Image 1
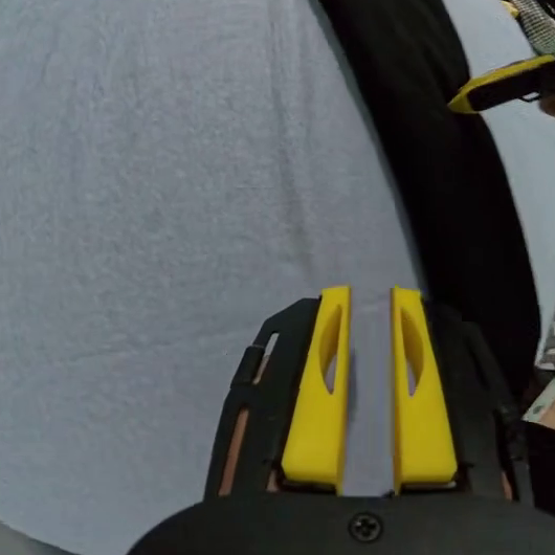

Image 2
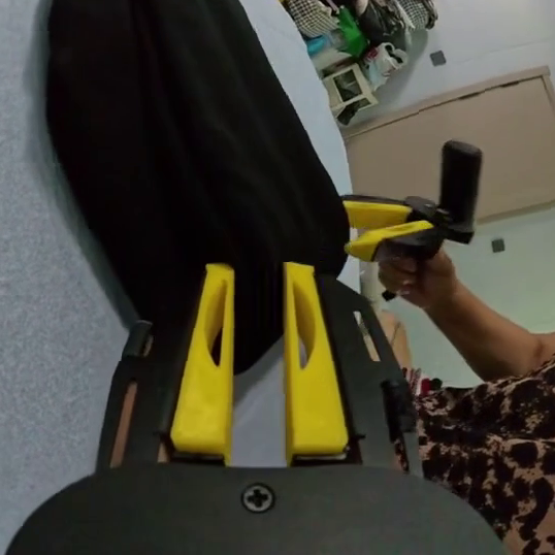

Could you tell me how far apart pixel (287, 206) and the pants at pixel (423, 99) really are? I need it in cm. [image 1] 13.1 cm
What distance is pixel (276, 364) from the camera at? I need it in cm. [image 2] 24.6 cm
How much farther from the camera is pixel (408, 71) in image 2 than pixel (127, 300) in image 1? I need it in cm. 136.3 cm
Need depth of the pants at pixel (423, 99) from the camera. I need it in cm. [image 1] 17.7 cm
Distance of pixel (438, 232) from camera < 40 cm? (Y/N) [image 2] Y
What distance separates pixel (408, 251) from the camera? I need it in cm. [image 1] 20.0 cm
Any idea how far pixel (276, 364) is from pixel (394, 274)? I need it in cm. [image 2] 17.9 cm
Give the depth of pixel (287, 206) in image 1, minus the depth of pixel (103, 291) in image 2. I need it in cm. 4.3 cm
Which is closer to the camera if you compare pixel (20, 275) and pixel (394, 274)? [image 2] pixel (20, 275)
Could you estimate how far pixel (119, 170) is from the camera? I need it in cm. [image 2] 12.4 cm
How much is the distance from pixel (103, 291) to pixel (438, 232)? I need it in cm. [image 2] 29.2 cm
